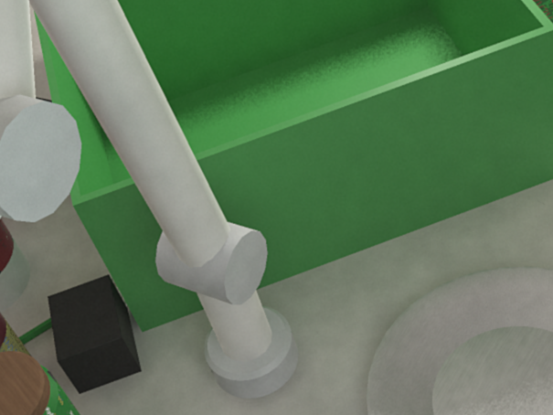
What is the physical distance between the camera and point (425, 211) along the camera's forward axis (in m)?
0.880

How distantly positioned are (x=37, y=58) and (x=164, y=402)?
21.38 inches

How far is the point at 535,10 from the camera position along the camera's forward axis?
796 mm

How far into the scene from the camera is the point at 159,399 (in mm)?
832

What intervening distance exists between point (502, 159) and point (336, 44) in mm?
296

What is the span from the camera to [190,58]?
105.8cm

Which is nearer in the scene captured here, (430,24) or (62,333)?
(62,333)

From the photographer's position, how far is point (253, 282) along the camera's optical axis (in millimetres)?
733

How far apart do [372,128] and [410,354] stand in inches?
7.20

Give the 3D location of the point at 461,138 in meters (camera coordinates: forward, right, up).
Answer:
(0.829, 0.154, 0.058)

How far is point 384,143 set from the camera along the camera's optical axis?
2.651ft

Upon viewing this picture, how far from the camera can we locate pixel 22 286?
37.20 inches

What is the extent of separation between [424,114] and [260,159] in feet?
0.451

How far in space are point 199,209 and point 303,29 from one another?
0.460 m

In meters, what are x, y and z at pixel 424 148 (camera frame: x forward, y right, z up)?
(0.825, 0.123, 0.049)

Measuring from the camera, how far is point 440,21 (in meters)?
1.073

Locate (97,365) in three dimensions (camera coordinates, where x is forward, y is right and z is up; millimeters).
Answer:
(832, -150, -132)

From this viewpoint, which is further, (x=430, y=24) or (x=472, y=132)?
(x=430, y=24)

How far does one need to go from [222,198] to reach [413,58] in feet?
1.131

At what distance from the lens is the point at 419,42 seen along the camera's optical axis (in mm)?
1062
